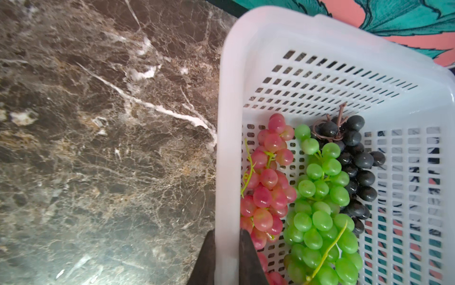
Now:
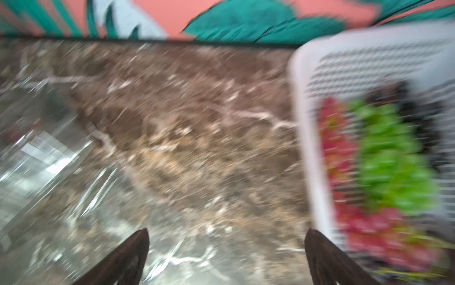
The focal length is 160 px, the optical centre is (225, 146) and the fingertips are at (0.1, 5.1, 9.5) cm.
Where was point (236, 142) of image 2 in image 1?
[137, 160]
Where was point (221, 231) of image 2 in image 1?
out of view
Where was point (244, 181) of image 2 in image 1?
[143, 228]
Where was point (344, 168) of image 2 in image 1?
[274, 228]
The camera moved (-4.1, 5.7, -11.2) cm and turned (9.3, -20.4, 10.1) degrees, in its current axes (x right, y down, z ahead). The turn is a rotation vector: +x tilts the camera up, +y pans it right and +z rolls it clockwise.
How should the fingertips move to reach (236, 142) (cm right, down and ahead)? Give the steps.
Match in image 1: (137, 160)
Lens distortion: small
Without the rotation = (137, 160) rotated by (-9.3, 20.4, -10.1) degrees = (205, 193)
Parallax in y = 193 - 142 = 51 px
Pixels from centre = 193 - 146 = 47 px
Depth = (focal length * move down - pixels from centre * move ahead) / parallax = (160 * 5.7 - 47 * (-11.2)) / 51 = (912 - (-526.4)) / 51 = 1438.4 / 51 = 28.2 cm
Right of the camera = (x - centre x) * depth / focal length = (236 - 225) * 28.2 / 160 = 1.9 cm
Down from the camera = (y - centre y) * depth / focal length = (142 - 146) * 28.2 / 160 = -0.7 cm
Offset = (right, down, depth) - fingertips = (1.9, -0.7, 28.2) - (0.1, 5.1, 9.5) = (1.8, -5.8, 18.7) cm
Between the fingers? no
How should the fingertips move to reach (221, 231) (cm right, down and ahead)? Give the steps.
Match in image 1: out of view, so can't triangulate
Depth ≈ 26.3 cm
Right of the camera ≈ -0.5 cm
Down from the camera ≈ 13.0 cm
Offset = (right, down, depth) - fingertips = (-0.5, 13.0, 26.3) - (0.1, 5.1, 9.5) = (-0.6, 7.9, 16.8) cm
Between the fingers? no
